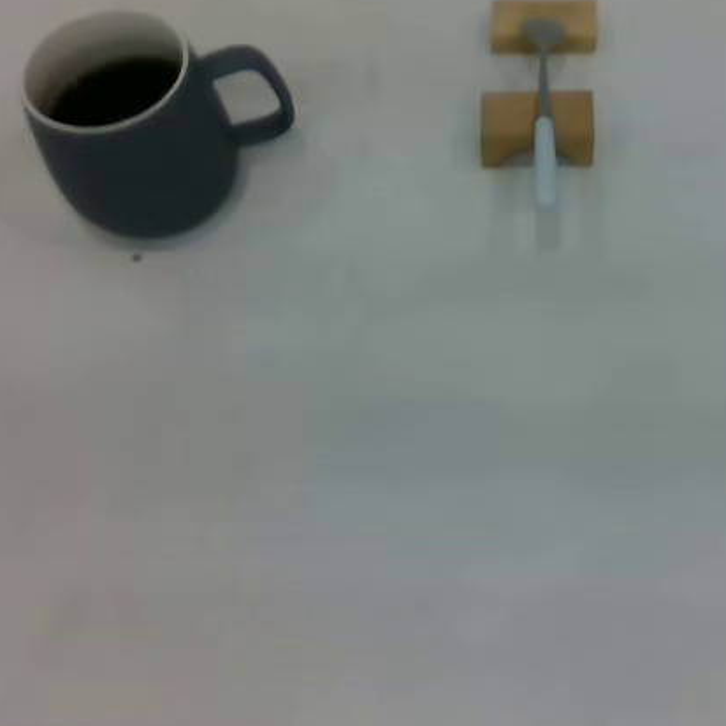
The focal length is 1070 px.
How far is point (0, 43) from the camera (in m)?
0.635
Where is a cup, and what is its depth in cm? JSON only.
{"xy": [122, 152], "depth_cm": 50.6}
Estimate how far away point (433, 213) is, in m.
0.574
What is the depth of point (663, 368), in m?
0.528
